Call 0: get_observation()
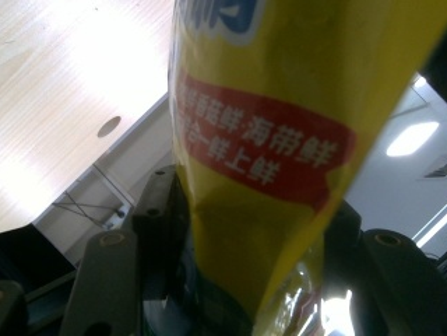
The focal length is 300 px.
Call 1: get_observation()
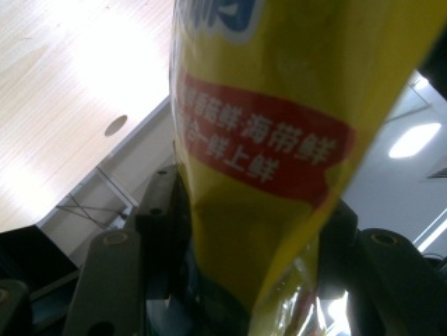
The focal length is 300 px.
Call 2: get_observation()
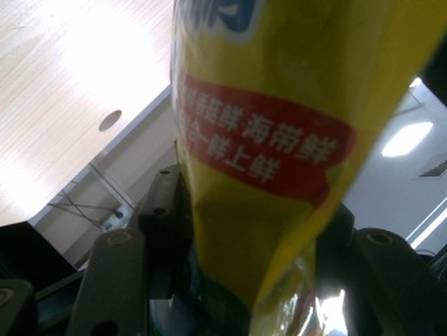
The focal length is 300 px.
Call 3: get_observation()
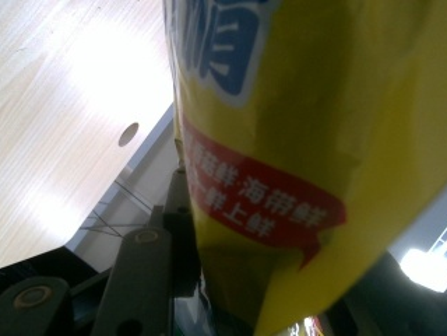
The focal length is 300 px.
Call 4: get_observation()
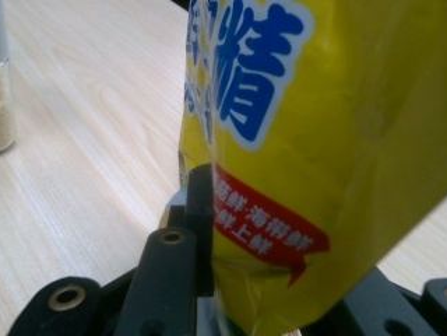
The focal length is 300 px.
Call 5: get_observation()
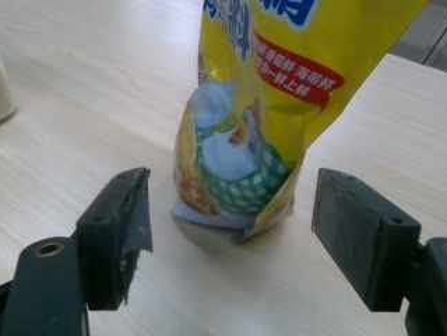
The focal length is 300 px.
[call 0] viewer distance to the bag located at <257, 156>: 2.2 inches
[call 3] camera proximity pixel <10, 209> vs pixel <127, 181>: pixel <10, 209>
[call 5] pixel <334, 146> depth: 10.6 inches
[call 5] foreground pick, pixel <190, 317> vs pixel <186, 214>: pixel <190, 317>
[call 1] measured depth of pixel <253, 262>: 2.5 inches
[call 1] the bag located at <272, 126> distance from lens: 2.2 inches
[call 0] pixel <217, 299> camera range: 2.5 inches
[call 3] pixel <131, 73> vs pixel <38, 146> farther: pixel <131, 73>
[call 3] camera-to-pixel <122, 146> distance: 21.2 inches
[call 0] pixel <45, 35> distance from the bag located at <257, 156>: 10.5 inches
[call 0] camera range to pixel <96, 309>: 2.0 inches
